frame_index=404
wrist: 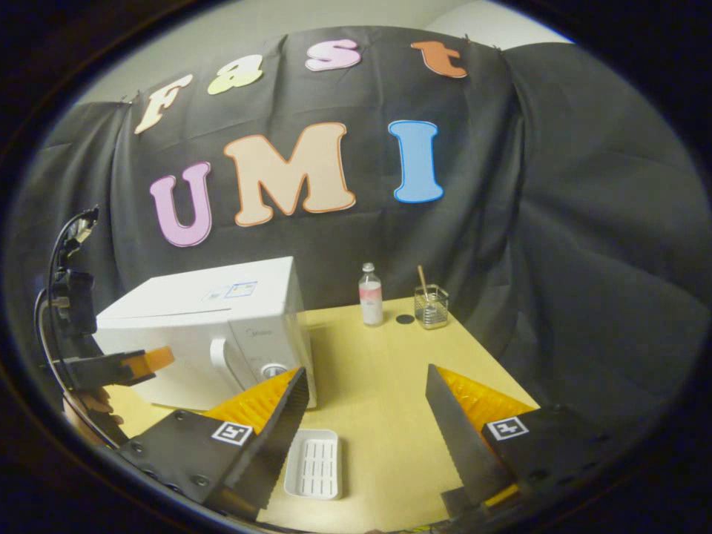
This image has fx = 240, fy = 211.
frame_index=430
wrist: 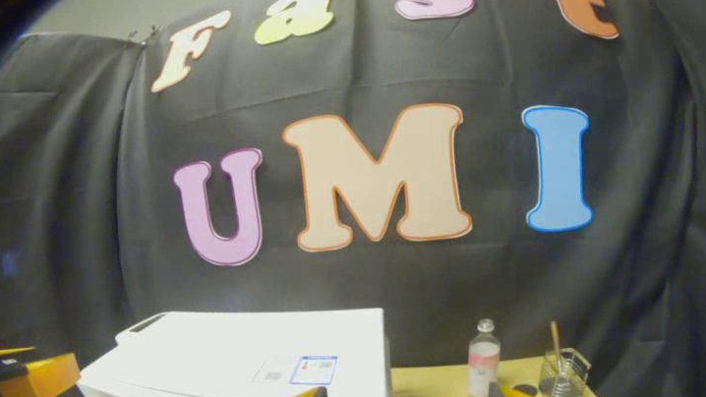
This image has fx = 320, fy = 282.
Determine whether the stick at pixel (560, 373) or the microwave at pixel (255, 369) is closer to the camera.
The microwave.

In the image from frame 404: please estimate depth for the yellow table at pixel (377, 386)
16.3 inches.

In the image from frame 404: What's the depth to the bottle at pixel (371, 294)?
23.4 inches.

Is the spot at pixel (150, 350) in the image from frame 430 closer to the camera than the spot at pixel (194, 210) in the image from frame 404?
Yes.

